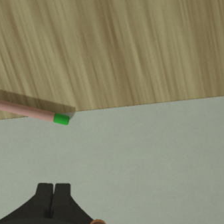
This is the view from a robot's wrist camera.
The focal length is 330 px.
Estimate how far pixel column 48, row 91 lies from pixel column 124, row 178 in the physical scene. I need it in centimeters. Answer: 9.2 centimeters
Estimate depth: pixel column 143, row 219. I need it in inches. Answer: 10.7 inches
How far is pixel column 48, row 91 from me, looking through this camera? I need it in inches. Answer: 9.3 inches
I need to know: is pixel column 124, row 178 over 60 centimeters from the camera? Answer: no
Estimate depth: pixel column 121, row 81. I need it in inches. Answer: 9.5 inches
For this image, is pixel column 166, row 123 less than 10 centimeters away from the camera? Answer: no
